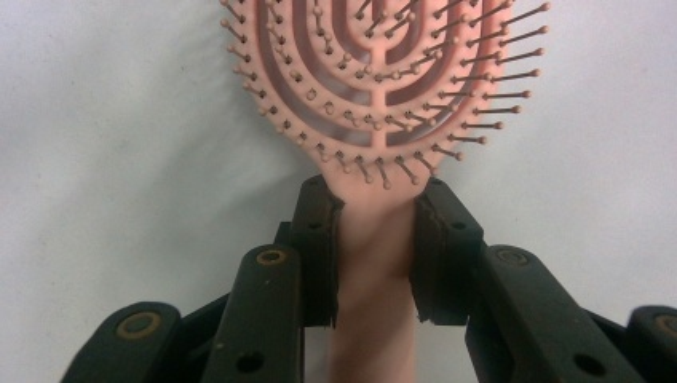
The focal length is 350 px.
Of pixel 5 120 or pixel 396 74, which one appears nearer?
pixel 396 74

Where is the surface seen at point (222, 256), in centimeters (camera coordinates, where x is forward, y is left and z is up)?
(11.2, 3.8, -2.1)

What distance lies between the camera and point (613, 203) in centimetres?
11.4

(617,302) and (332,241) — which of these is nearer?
(332,241)

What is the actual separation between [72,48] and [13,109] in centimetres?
2.5

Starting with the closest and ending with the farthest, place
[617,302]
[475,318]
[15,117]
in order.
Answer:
[475,318], [15,117], [617,302]

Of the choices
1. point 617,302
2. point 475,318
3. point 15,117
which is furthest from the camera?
point 617,302

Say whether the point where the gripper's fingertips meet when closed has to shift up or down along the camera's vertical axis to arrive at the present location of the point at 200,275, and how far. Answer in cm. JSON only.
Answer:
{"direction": "down", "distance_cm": 2.0}

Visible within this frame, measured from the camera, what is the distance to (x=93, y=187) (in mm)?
105

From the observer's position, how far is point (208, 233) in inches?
4.33

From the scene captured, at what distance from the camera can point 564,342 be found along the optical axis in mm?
50

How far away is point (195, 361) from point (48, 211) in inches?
3.20

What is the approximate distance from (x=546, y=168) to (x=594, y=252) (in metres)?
0.037

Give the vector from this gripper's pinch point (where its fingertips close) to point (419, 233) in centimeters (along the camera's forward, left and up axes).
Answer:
(-2.7, -1.1, -0.3)

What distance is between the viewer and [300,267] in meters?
0.071

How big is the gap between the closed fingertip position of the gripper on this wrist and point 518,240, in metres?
0.051

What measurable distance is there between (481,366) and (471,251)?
2.3 centimetres

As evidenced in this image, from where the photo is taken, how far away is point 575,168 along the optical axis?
0.362 feet

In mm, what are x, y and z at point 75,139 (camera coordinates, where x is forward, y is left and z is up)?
(101, 77, 15)

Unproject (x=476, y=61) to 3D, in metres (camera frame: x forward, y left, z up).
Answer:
(0.078, -0.031, 0.030)

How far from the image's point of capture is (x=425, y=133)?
8.4 centimetres

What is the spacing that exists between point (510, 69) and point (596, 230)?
63mm

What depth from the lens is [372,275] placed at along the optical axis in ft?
0.301

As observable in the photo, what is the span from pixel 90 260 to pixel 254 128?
69 mm

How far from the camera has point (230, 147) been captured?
10.4 cm

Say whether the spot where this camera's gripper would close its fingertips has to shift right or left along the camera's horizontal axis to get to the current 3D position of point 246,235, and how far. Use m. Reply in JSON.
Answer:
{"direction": "left", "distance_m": 0.039}
